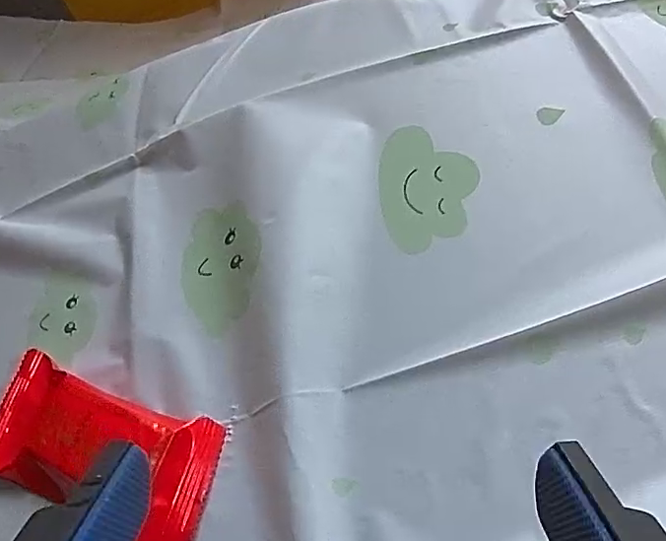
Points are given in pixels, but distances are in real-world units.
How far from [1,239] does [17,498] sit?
0.516 feet

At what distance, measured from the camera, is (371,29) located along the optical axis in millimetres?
326

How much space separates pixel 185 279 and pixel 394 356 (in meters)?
0.104

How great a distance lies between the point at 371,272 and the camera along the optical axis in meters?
0.242

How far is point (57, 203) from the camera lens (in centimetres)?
32.4

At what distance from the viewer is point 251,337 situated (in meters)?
0.239

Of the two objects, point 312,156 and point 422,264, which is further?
point 312,156

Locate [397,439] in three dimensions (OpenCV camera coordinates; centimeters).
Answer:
(2.2, 5.8, 20.2)

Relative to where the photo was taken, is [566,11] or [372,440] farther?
[566,11]

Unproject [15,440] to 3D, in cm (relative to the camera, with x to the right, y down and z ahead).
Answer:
(-14.1, 7.5, 23.5)

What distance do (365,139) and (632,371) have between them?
0.522 ft

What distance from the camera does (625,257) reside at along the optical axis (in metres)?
0.212

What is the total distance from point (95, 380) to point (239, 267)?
0.271ft

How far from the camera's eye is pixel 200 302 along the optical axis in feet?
0.844

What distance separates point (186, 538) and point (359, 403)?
0.080 metres

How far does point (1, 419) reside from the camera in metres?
0.239

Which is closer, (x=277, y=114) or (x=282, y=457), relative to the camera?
(x=282, y=457)

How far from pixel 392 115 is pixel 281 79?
0.074 metres

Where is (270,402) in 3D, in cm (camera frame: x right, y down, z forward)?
(-2.3, 4.9, 22.1)

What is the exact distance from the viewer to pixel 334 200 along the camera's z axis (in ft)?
0.869

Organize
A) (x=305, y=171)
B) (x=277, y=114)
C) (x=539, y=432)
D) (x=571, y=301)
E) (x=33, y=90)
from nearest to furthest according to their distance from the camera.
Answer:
(x=539, y=432)
(x=571, y=301)
(x=305, y=171)
(x=277, y=114)
(x=33, y=90)

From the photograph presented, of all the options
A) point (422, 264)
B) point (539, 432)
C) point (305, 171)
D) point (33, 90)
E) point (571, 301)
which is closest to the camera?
point (539, 432)

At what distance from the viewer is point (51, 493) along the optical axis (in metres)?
0.223
